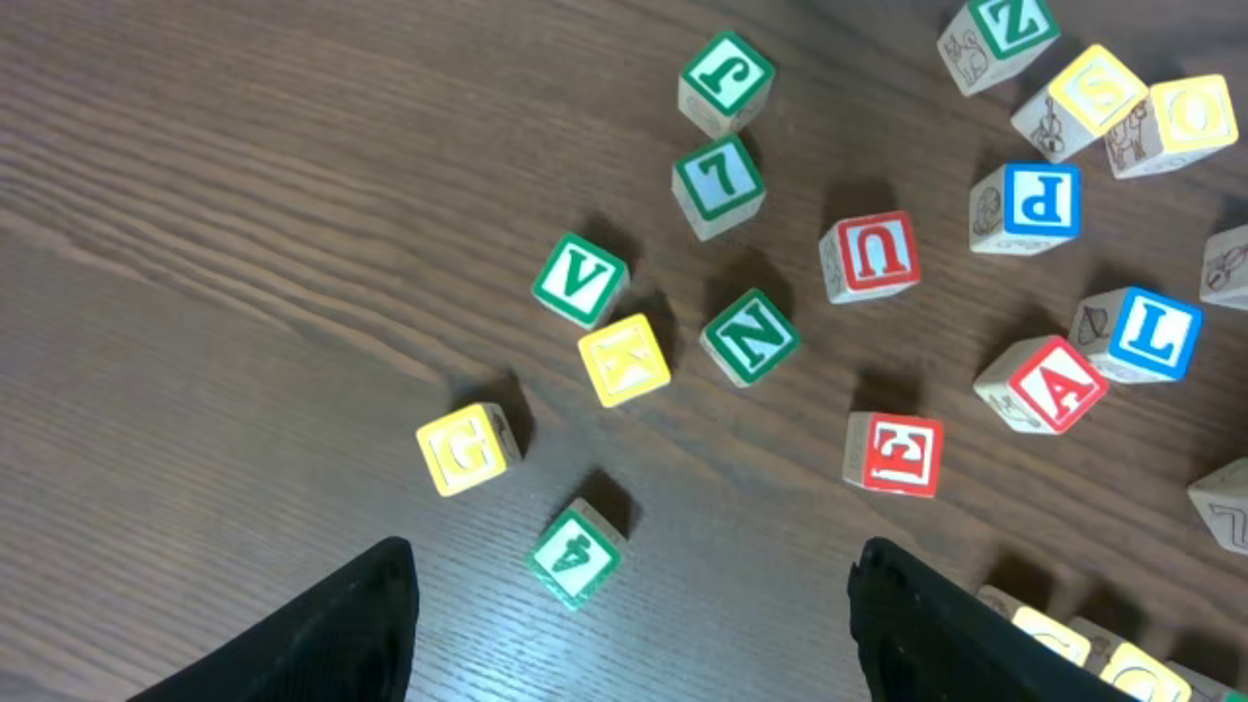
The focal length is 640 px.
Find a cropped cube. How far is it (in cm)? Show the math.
Location: (726, 77)
Edges: (692, 120), (758, 53)
Apparent size = sqrt((758 - 692)^2 + (120 - 53)^2) = 94 px
True size: about 3.9 cm
Distance from the camera = focal length * true size / apparent size = 640 * 3.9 / 94 = 26.6 cm
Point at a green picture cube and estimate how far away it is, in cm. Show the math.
Location: (582, 279)
Edges: (547, 261), (612, 300)
Apparent size = sqrt((612 - 547)^2 + (300 - 261)^2) = 76 px
True size: about 3.2 cm
Distance from the camera = focal length * true size / apparent size = 640 * 3.2 / 76 = 26.9 cm
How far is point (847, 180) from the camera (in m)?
0.290
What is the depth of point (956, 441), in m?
0.277
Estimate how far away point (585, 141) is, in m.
0.299
